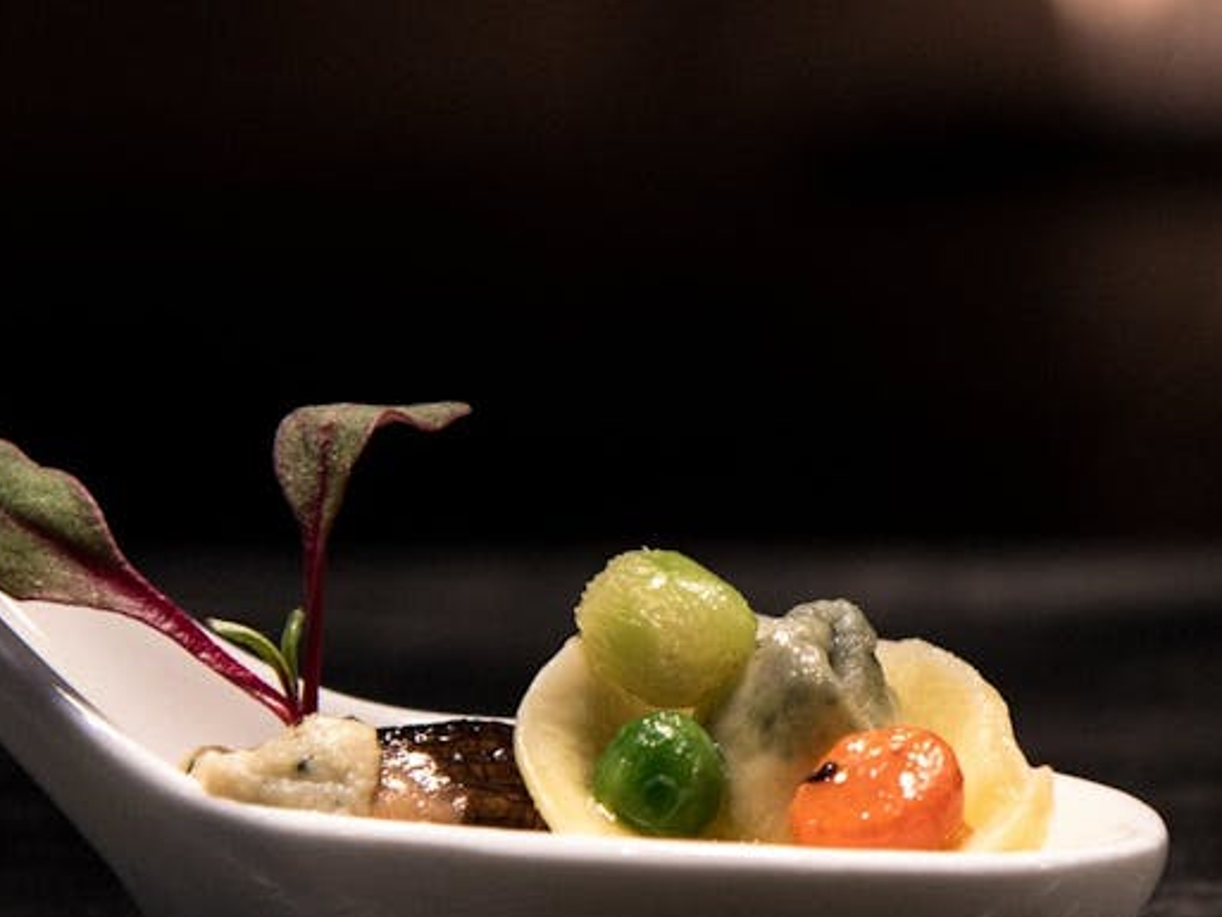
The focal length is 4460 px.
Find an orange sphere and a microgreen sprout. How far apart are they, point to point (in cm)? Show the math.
Orange sphere: at (882, 794), depth ≈ 27.6 cm
Microgreen sprout: at (94, 568), depth ≈ 29.9 cm
Difference across the image ≈ 5.3 cm
Depth difference = 29.9 - 27.6 = 2.3 cm
Total distance = √(difference across the image² + depth difference²) = √(5.3² + 2.3²) = 5.8 cm
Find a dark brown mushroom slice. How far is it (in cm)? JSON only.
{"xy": [453, 777], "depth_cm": 29.0}
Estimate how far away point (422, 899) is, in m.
0.274
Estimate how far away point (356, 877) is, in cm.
27.5
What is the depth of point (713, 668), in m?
0.283
